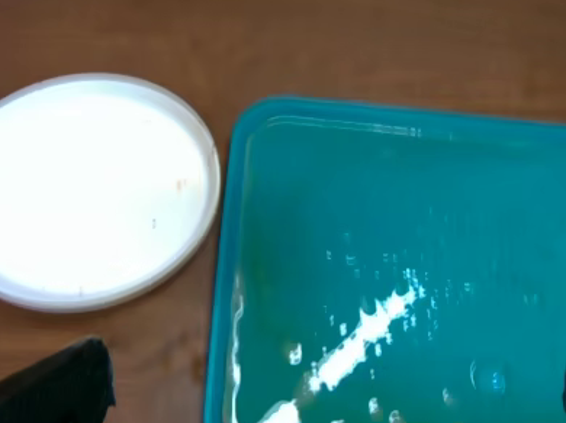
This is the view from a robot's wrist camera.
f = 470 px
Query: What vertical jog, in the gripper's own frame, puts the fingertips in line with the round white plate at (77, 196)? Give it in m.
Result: 0.083 meters down
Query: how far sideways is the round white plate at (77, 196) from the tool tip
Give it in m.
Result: 0.197 meters to the left
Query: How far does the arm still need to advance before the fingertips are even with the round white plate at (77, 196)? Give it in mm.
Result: Roughly 247 millimeters
